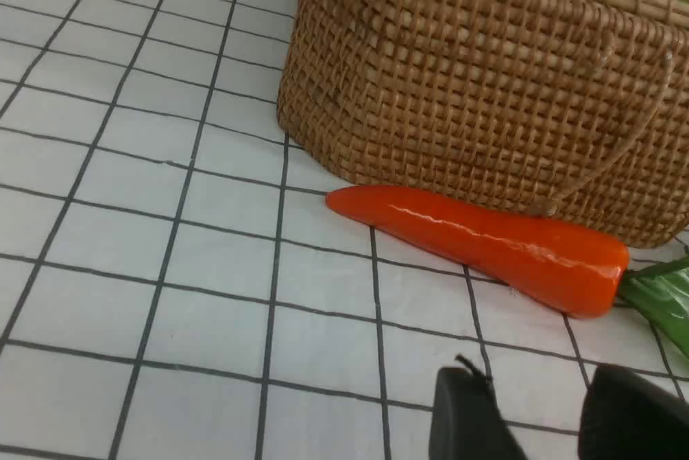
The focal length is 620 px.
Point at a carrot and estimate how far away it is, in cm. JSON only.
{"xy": [488, 243], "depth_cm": 29.6}
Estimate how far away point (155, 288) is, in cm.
26.6
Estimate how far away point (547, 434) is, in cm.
26.2
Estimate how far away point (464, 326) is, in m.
0.29
